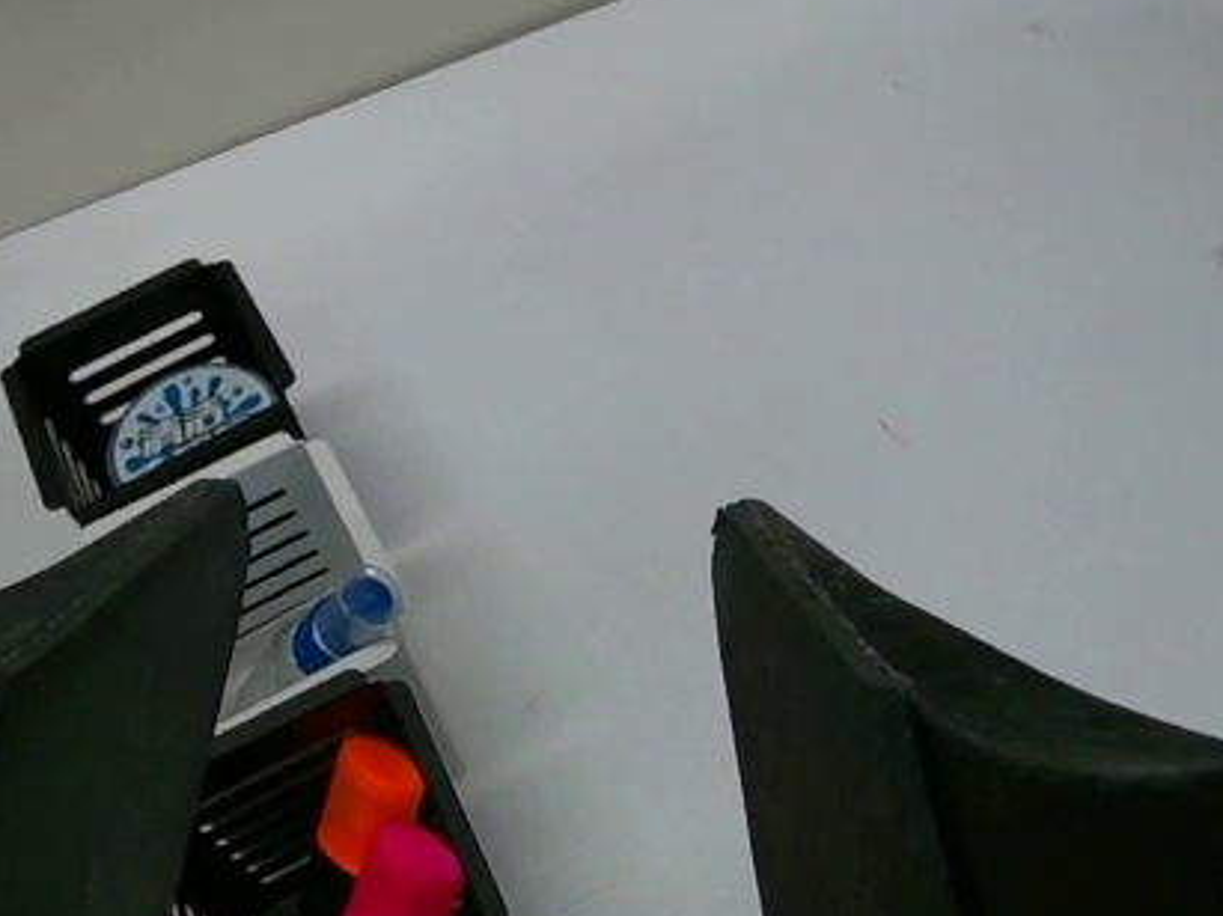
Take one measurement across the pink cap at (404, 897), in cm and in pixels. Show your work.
Actual size ≈ 2.6 cm
Edges: (359, 881), (454, 915)
Apparent size = √((454 - 359)² + (915 - 881)²) = 101 px
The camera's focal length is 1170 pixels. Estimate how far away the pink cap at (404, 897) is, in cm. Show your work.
Depth = focal length × actual size / apparent size = 1170 × 2.6 / 101 = 30.1 cm
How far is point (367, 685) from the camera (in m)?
0.304
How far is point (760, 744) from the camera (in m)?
0.121
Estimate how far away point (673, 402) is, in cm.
47.5
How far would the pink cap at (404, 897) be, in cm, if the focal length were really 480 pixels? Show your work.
Depth = focal length × actual size / apparent size = 480 × 2.6 / 101 = 12.4 cm
